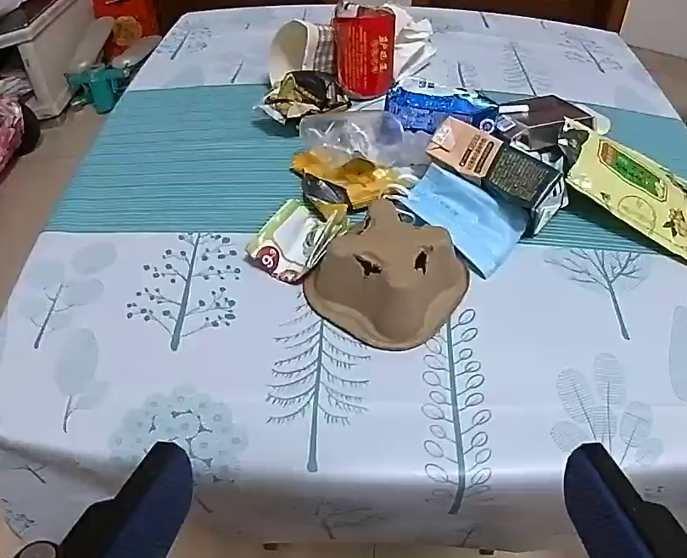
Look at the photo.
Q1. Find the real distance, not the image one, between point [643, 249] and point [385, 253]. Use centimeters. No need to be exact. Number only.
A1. 23

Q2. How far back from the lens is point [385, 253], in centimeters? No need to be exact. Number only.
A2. 33

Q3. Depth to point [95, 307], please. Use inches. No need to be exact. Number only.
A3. 14

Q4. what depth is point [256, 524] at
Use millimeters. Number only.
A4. 357

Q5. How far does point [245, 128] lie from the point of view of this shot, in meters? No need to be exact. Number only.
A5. 0.49

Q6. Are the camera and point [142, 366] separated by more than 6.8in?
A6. yes

